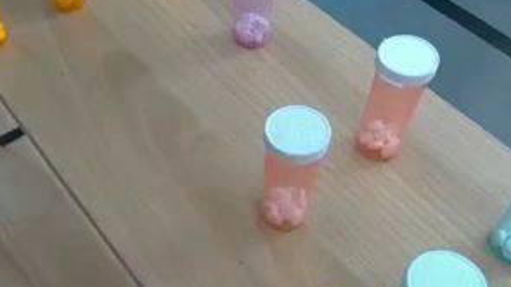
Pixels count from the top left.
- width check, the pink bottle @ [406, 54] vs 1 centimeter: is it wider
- yep
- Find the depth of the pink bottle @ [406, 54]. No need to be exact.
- 0.24 meters
